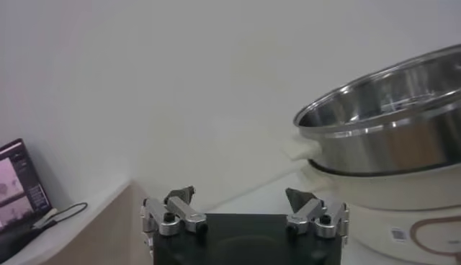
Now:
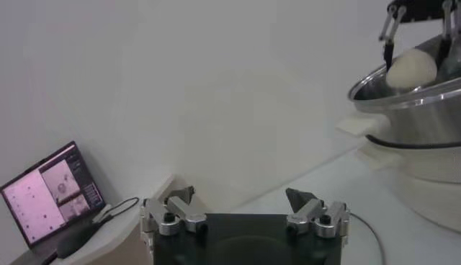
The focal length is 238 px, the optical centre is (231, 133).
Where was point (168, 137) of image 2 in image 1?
[127, 142]
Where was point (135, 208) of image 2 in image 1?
[83, 214]
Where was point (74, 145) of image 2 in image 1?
[21, 142]
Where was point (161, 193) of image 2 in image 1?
[113, 199]
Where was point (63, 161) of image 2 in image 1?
[7, 159]
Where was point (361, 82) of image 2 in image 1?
[308, 107]
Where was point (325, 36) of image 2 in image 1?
[286, 59]
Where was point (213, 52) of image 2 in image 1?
[179, 62]
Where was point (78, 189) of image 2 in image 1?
[21, 190]
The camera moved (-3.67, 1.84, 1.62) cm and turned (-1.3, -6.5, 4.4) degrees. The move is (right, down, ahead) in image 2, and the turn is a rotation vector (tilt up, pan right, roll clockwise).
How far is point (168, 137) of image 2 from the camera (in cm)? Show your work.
Same point in image 1: (127, 142)
Lens distortion: small
With the camera's turn undone = (127, 142) rotated by (1.3, 6.5, -4.4) degrees = (159, 143)
Disparity in x = 159 - 168 = -9 px, too small to triangulate
Estimated depth ≈ 73.2 cm
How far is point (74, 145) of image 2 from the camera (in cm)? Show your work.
Same point in image 1: (21, 142)
Lens distortion: small
With the camera's turn undone = (21, 142) rotated by (1.3, 6.5, -4.4) degrees = (66, 150)
Disparity in x = 66 - 74 = -8 px, too small to triangulate
Estimated depth ≈ 72.5 cm
